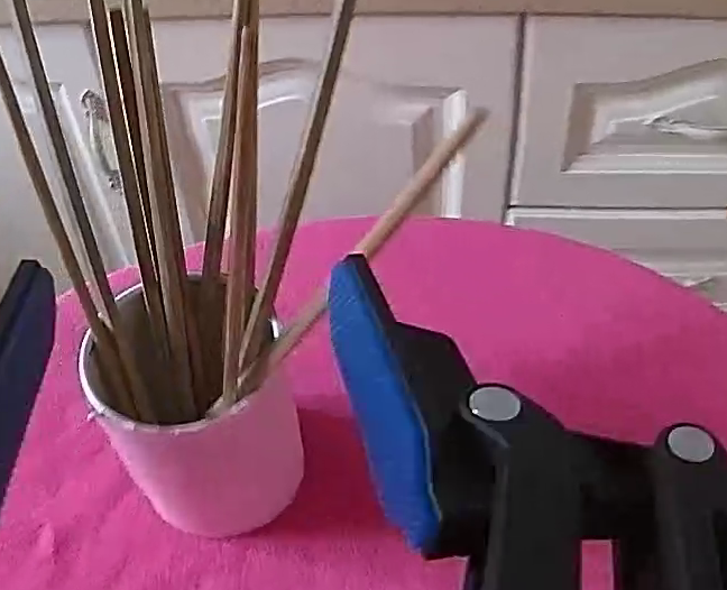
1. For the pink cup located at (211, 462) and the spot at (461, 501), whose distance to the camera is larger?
the pink cup located at (211, 462)
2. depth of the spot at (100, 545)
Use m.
0.312 m
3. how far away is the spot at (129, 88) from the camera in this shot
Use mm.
257 mm
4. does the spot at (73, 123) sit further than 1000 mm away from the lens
no
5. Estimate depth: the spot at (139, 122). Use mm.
260 mm
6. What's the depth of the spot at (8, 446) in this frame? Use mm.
90 mm
